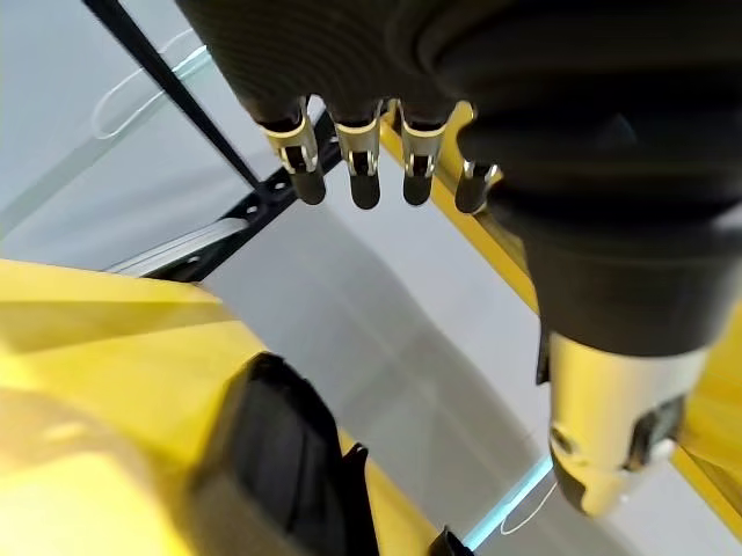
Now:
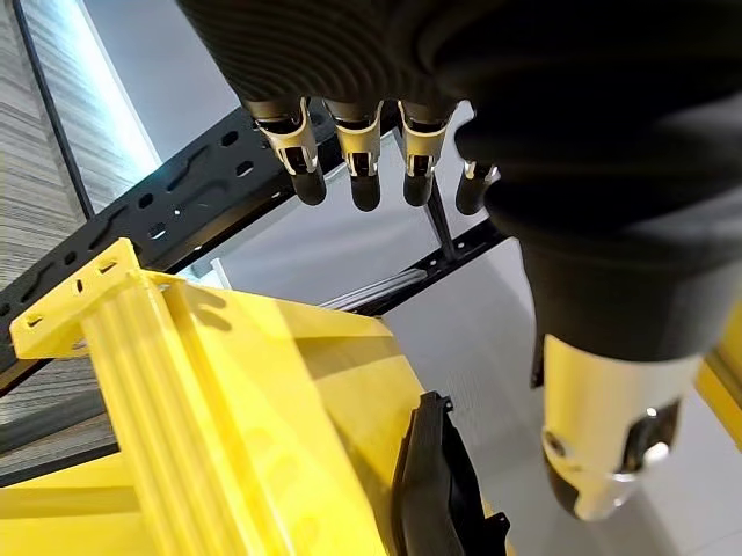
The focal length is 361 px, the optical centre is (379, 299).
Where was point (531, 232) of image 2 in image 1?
on the gripper
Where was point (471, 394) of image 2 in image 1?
[335, 350]
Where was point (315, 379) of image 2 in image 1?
[22, 349]
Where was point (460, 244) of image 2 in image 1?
[279, 185]
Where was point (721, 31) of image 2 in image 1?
on the gripper
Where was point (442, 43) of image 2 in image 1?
on the gripper
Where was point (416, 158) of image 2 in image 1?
on the gripper
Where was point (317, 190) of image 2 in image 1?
on the gripper
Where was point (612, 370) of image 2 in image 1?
on the gripper
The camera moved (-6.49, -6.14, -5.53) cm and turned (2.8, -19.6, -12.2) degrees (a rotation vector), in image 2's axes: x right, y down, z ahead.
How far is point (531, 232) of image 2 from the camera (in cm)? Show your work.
Match in image 1: it moves with the camera, so can't triangulate
Depth by eye ≈ 6.6 cm
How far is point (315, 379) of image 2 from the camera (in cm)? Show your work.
Match in image 1: (22, 349)
Lens distortion: small
With the camera's turn undone = (22, 349) rotated by (-2.8, 19.6, 12.2) degrees = (206, 305)
Parallax in x = 206 − 315 = -109 px
Pixels from centre = 206 − 379 = -173 px
Depth = (focal length × move right − pixels from centre × move ahead) / parallax = (361 × (-6.49) − (-173) × (-5.53)) / (-109) = (-2342.89 − 956.69) / (-109) = -3299.58 / (-109) = 30.3 cm
